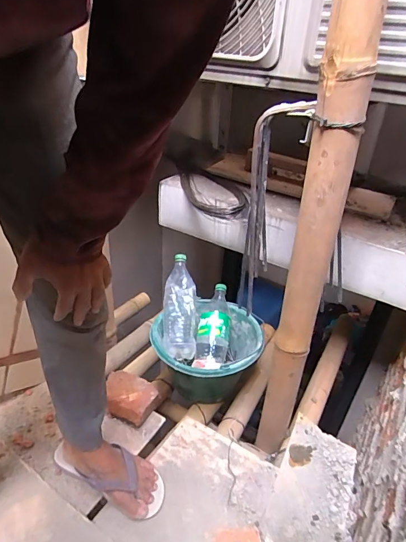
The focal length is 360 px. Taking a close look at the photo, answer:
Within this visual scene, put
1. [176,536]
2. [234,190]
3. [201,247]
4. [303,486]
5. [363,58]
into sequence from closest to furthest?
[363,58]
[176,536]
[303,486]
[234,190]
[201,247]

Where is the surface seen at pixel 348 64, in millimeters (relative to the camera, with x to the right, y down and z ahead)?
(178, -250, 447)

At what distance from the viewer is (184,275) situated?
932 mm

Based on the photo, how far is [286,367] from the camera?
2.335 ft

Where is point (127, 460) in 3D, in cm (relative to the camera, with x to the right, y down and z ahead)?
(-15.3, 39.0, 72.4)

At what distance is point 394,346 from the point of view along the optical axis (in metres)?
1.078

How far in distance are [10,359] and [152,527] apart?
0.490m

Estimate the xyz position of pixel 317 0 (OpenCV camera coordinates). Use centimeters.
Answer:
(16.9, -39.4, 54.6)

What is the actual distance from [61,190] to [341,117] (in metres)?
0.372

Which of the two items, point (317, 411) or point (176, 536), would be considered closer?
point (176, 536)

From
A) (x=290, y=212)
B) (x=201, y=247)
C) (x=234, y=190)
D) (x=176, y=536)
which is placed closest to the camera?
(x=176, y=536)

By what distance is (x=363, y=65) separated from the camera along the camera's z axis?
44.7cm

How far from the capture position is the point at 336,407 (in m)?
1.441

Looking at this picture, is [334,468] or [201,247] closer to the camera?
[334,468]

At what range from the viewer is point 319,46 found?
22.16 inches

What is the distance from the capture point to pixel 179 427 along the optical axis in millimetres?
833

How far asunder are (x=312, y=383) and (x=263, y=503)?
1.212 feet

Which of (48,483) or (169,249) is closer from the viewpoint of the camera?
(48,483)

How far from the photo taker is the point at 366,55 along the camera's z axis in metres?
0.442

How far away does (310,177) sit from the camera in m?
0.540

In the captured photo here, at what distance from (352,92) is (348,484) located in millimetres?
735

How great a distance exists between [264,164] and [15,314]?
650 millimetres

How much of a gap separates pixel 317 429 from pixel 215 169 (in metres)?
0.743
